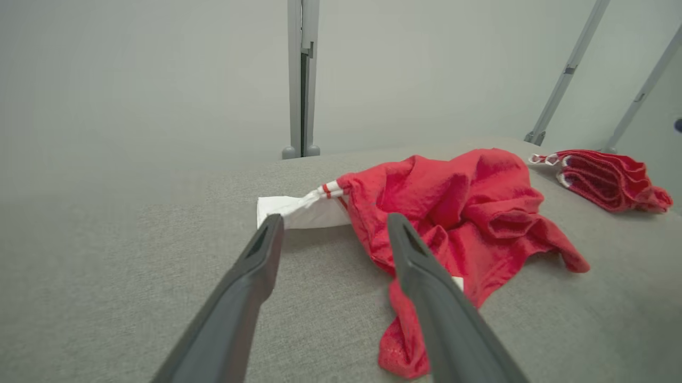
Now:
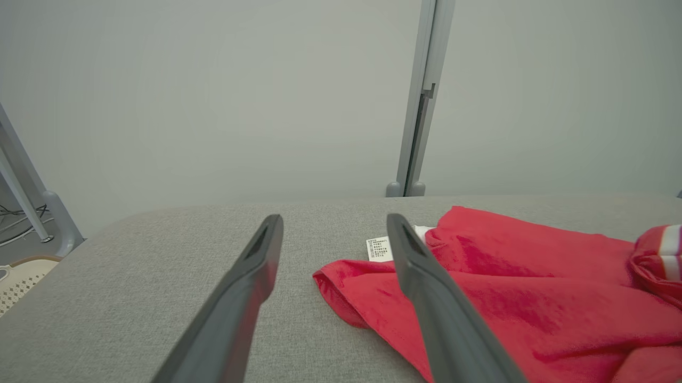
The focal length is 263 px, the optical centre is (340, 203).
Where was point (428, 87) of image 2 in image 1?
[307, 45]
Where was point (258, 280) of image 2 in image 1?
on the gripper
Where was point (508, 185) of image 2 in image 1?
[395, 142]
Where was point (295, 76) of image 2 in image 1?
[151, 31]
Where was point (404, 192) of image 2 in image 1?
[300, 155]
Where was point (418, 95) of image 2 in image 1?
[298, 55]
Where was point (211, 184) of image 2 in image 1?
[66, 170]
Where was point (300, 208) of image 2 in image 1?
[165, 183]
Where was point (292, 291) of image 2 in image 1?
[143, 270]
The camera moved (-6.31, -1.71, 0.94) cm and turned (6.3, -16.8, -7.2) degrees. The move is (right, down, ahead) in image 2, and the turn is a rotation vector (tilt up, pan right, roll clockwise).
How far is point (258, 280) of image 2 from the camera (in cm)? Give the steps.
In image 1: it moves with the camera, so can't triangulate
Depth ≈ 7.6 cm
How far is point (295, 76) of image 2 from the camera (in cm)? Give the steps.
In image 1: (151, 31)
Lens distortion: too large to triangulate
Depth ≈ 59.8 cm
